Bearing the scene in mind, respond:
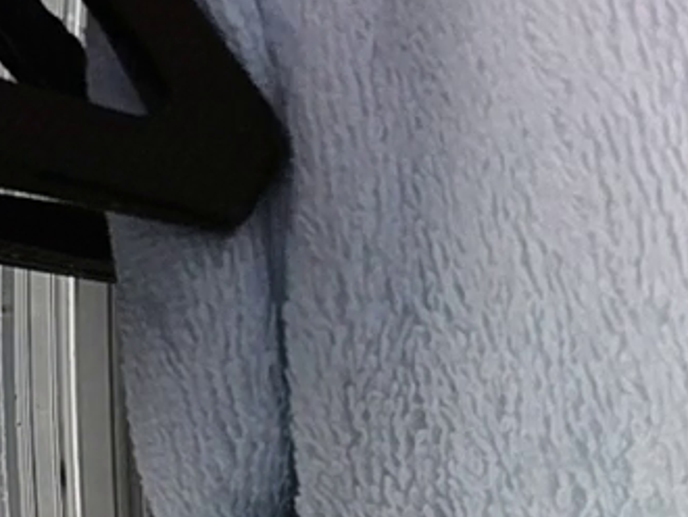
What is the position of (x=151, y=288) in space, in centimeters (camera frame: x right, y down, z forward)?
(-2.3, 0.4, 8.4)

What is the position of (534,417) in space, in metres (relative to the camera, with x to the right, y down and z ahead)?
(0.018, 0.015, 0.065)

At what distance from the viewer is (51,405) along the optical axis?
19.0 cm

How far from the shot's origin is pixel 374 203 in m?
0.077

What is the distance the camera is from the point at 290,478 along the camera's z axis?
0.083 m

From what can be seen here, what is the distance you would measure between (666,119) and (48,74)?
0.101 m

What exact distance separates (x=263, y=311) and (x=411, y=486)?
0.027 metres

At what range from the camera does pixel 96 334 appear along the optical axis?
0.179m

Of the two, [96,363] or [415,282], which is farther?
[96,363]

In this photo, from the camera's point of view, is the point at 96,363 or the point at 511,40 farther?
the point at 96,363

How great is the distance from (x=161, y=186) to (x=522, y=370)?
41 mm

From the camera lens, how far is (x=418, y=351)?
7.3 cm

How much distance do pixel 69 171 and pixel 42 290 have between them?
145mm

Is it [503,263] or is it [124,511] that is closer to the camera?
[503,263]

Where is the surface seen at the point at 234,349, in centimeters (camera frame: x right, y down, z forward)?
(-1.3, 1.1, 8.1)

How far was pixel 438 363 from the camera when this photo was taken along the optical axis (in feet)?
0.234

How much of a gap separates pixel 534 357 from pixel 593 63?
2.7 cm

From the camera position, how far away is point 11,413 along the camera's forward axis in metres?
0.221

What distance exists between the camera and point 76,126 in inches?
2.71

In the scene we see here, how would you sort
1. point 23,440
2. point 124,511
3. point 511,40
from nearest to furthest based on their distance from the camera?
1. point 511,40
2. point 124,511
3. point 23,440

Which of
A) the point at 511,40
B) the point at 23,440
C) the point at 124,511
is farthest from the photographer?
the point at 23,440

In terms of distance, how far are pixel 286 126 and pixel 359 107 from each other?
0.010 m

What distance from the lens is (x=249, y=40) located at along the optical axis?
0.082 metres
